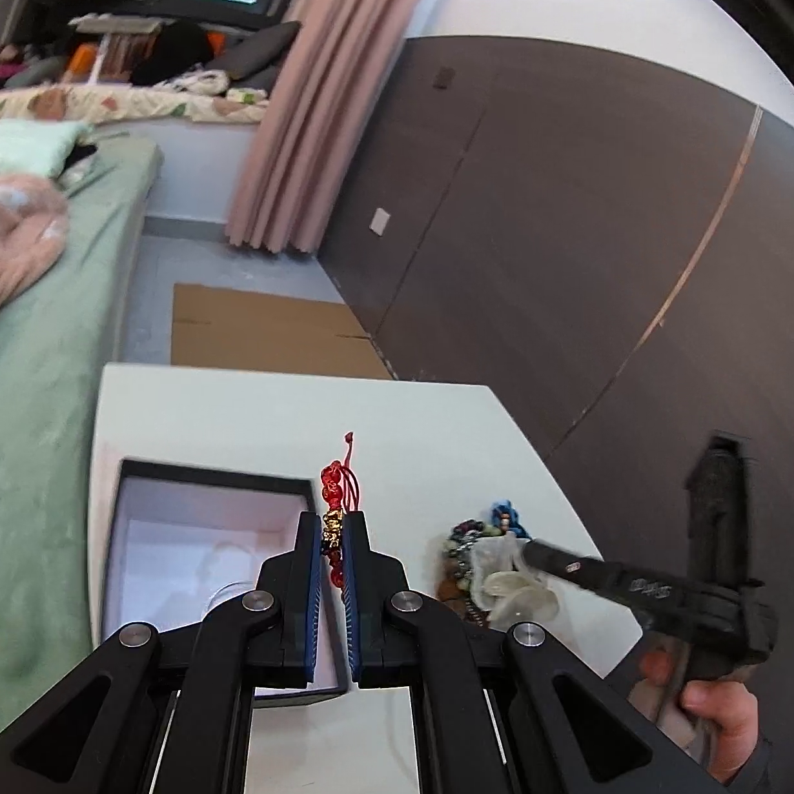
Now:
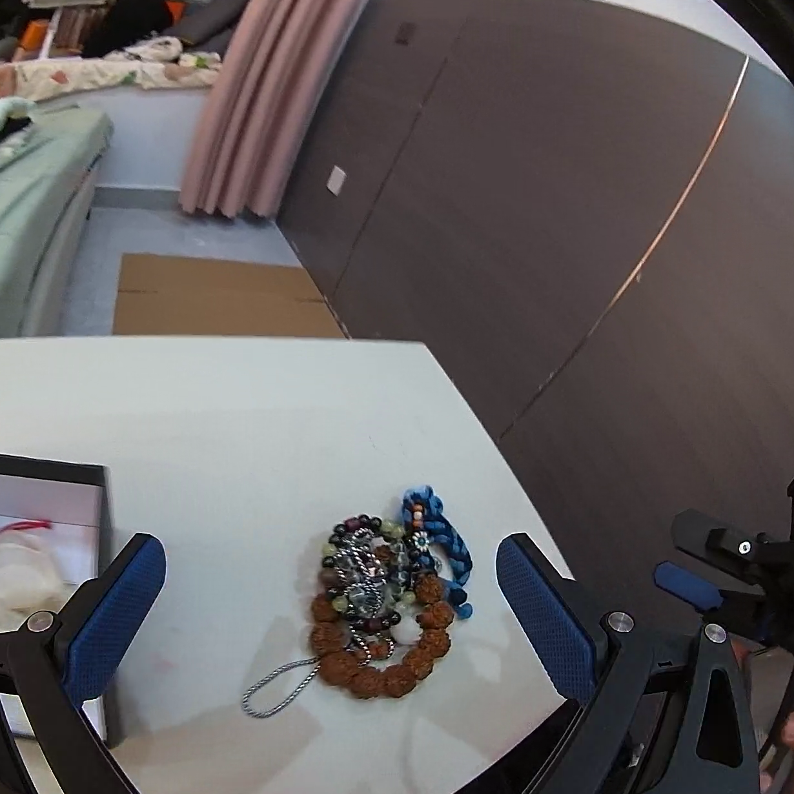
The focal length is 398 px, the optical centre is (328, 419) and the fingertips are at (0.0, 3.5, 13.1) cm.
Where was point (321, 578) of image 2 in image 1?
[443, 569]
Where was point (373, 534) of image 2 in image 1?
[479, 534]
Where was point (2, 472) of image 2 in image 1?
[211, 485]
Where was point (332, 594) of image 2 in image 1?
[455, 578]
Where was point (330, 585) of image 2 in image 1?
[455, 570]
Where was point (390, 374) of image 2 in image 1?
[458, 411]
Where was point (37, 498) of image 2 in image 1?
[239, 508]
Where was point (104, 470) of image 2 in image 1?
[310, 483]
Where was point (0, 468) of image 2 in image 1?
[209, 481]
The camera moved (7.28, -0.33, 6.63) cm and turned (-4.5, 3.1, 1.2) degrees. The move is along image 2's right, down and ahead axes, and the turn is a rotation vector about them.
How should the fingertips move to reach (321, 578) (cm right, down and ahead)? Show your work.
In image 1: (443, 569)
Lens distortion: too large to triangulate
Depth ~ 21.3 cm
Right of the camera ~ -0.4 cm
Down from the camera ~ 9.0 cm
Offset = (right, down, depth) - fingertips = (-0.4, 9.0, 21.3) - (0.0, 3.5, 13.1) = (-0.4, 5.5, 8.2) cm
Between the fingers? no
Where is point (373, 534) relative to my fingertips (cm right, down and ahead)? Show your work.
In image 1: (479, 534)
Lens distortion: too large to triangulate
Depth ~ 21.5 cm
Right of the camera ~ 2.5 cm
Down from the camera ~ 6.4 cm
Offset = (right, down, depth) - fingertips = (2.5, 6.4, 21.5) - (0.0, 3.5, 13.1) = (2.5, 2.9, 8.4) cm
Between the fingers? no
